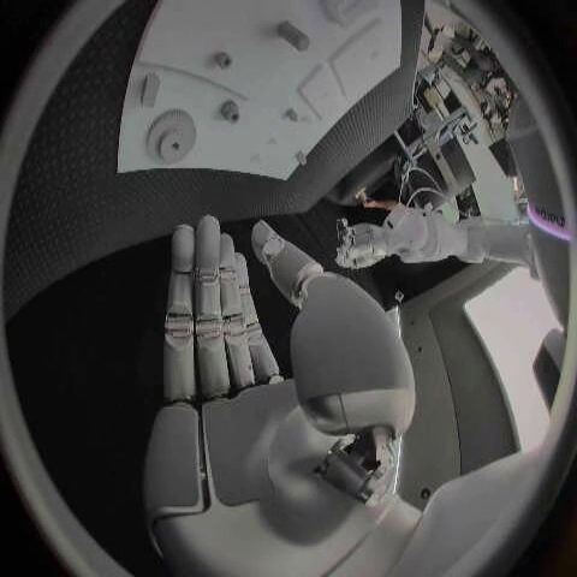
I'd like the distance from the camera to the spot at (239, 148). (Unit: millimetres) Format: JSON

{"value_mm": 228}

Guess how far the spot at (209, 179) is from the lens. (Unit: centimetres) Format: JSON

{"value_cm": 24.9}

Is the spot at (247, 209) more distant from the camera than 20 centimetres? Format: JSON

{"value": true}

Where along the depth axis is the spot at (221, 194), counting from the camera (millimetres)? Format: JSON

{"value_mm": 307}

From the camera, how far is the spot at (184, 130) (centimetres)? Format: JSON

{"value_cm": 13.9}

